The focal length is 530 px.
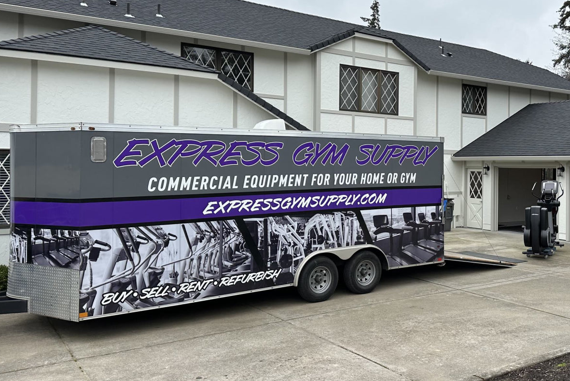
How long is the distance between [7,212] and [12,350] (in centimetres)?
462

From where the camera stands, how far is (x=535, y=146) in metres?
17.1

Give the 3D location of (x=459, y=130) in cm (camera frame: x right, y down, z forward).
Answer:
(654, -225, 1973)

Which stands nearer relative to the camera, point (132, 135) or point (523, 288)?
point (132, 135)

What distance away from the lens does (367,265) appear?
957 cm

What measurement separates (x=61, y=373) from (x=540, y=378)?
205 inches

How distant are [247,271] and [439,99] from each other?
1343cm

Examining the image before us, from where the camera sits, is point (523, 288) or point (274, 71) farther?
point (274, 71)

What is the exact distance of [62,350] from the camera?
261 inches

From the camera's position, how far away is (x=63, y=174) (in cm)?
679

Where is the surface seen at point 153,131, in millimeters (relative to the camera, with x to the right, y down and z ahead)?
(-1798, -800, 7183)

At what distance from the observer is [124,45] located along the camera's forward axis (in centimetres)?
1161

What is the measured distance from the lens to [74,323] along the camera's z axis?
7876 millimetres

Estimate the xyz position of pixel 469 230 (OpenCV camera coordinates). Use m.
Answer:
(6.49, 1.42, 18.55)

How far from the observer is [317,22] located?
63.5 feet

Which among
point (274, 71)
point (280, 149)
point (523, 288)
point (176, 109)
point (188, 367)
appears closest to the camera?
point (188, 367)

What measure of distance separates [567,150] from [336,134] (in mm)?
10113

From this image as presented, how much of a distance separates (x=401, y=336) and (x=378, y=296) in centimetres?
240

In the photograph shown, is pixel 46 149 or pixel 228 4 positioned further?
pixel 228 4

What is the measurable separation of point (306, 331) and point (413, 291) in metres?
3.31

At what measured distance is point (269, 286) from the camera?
8320 mm

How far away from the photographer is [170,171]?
738cm

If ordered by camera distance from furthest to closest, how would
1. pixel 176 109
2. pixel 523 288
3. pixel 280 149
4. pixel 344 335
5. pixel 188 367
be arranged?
pixel 176 109
pixel 523 288
pixel 280 149
pixel 344 335
pixel 188 367
